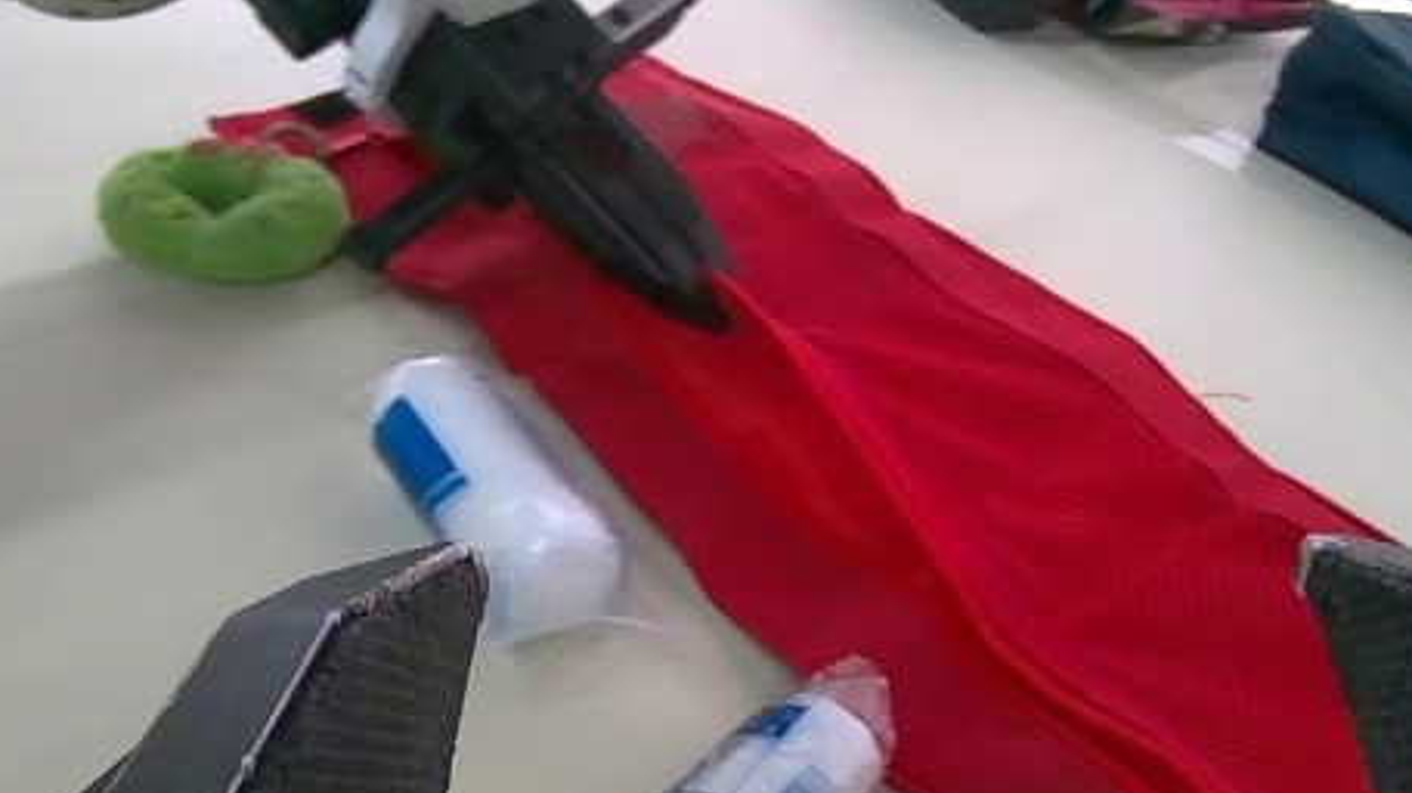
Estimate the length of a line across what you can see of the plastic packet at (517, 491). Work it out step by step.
Actual size ≈ 3.0 cm
Edge pixels: (446, 535), (557, 467)
Apparent size = √((557 − 446)² + (535 − 467)²) = 130 px
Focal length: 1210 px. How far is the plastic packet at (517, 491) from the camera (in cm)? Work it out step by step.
Depth = focal length × actual size ÷ apparent size = 1210 × 3.0 ÷ 130 = 27.9 cm
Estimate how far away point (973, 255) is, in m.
0.41
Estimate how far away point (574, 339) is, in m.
0.34
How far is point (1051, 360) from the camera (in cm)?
36.0
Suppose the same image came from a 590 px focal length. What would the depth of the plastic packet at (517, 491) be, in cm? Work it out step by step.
Depth = focal length × actual size ÷ apparent size = 590 × 3.0 ÷ 130 = 13.6 cm
